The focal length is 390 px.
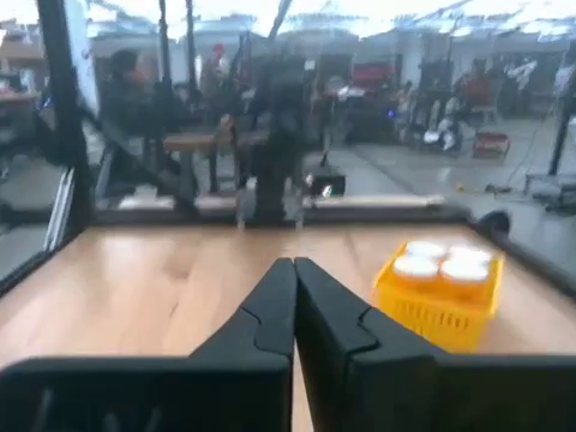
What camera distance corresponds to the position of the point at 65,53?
1.992 feet

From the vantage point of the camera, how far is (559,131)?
4.120 m

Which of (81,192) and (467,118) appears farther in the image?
(467,118)

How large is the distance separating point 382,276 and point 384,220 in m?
0.339

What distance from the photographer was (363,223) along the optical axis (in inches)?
29.77

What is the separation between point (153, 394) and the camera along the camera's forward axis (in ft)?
0.102

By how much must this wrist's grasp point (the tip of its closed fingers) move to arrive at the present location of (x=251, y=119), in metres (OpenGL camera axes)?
(-0.055, 0.156, -0.435)

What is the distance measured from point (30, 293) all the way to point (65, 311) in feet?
0.264

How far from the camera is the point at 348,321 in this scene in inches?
2.72

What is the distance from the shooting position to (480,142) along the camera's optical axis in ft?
14.822

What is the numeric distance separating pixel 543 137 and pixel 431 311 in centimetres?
479.0

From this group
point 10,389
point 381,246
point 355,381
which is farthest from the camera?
point 381,246

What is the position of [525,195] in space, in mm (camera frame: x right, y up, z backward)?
(2396, 214, -4061)

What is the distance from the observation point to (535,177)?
13.981ft

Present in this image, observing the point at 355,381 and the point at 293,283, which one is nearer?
the point at 355,381

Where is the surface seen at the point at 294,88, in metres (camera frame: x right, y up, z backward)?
(0.009, 0.184, -0.552)

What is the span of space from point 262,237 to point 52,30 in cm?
49.2

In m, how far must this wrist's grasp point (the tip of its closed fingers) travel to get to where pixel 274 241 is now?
0.556

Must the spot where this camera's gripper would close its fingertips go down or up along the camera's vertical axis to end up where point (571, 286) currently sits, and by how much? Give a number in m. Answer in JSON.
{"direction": "down", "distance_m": 0.070}

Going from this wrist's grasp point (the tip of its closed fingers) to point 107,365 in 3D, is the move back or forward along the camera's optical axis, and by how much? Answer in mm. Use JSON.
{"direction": "back", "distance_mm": 77}

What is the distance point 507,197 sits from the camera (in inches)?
161.91

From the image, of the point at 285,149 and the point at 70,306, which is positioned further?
the point at 285,149

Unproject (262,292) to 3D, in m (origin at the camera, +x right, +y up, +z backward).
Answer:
(-0.006, -0.016, -0.080)

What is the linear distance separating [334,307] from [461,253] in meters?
0.425

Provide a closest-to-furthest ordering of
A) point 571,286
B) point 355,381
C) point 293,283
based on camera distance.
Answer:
point 355,381 → point 293,283 → point 571,286

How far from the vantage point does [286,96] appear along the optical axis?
21.76 inches

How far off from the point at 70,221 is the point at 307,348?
719 mm
